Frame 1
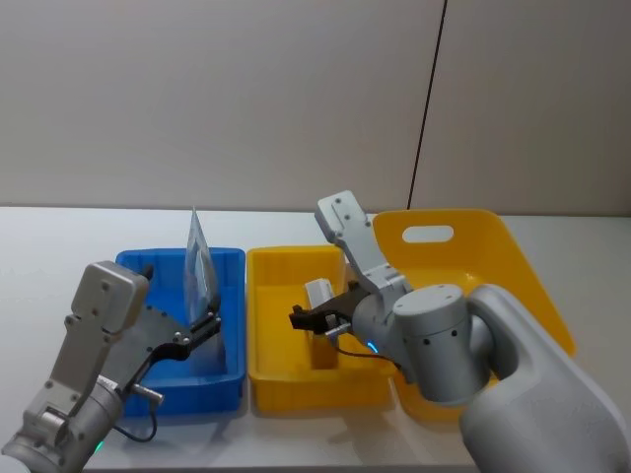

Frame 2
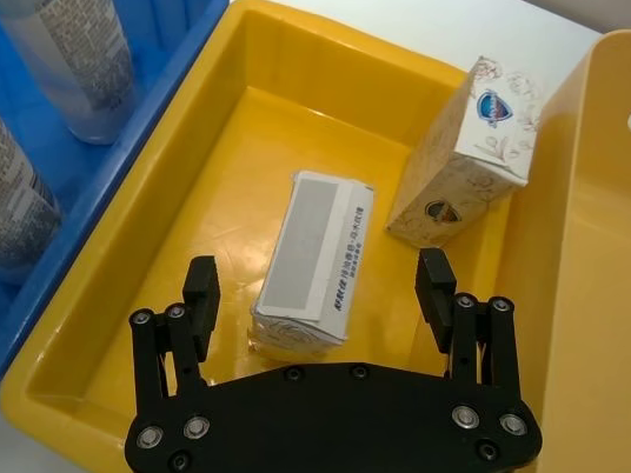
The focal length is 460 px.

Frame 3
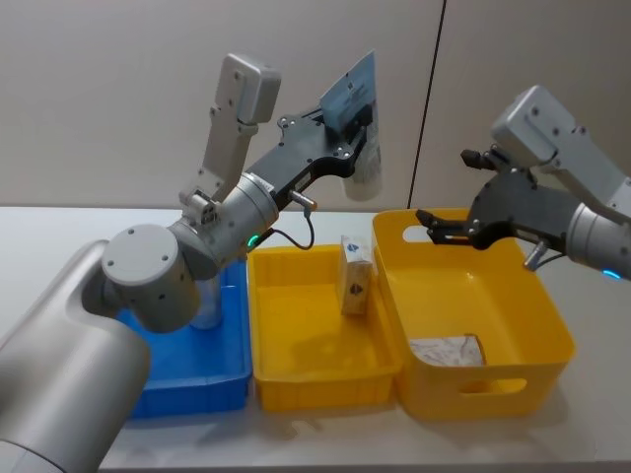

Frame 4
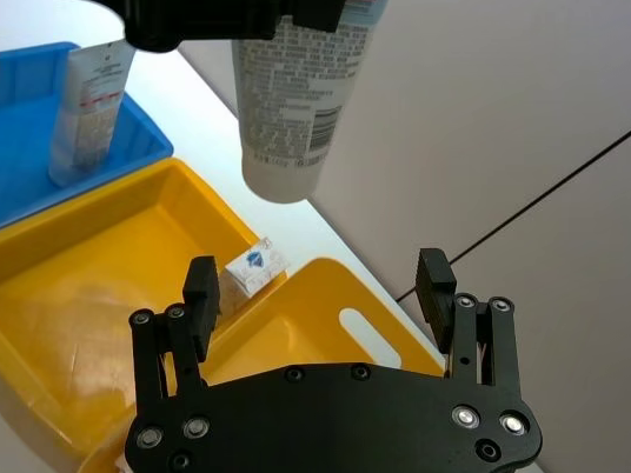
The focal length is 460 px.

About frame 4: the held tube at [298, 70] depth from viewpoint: 183 mm
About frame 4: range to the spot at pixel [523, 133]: 454 mm
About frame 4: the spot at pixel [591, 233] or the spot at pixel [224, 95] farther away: the spot at pixel [224, 95]
